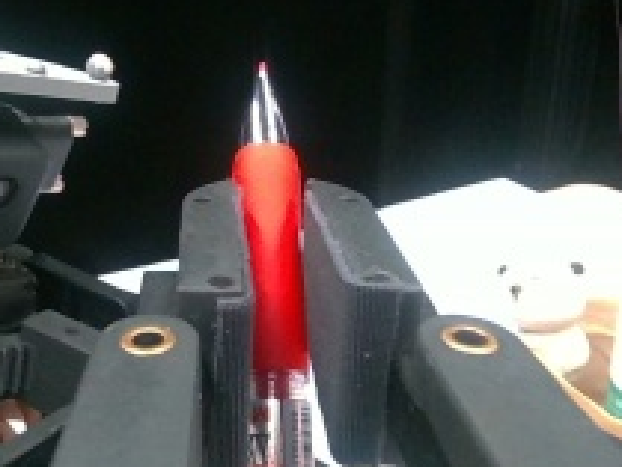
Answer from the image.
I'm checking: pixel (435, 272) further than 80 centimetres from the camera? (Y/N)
N
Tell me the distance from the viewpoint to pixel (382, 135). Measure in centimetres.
Approximately 132.2 centimetres
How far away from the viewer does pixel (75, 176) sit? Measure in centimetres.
Approximately 104.1 centimetres
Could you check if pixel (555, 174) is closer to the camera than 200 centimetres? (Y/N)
Y
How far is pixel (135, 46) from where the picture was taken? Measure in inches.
Approximately 39.9 inches
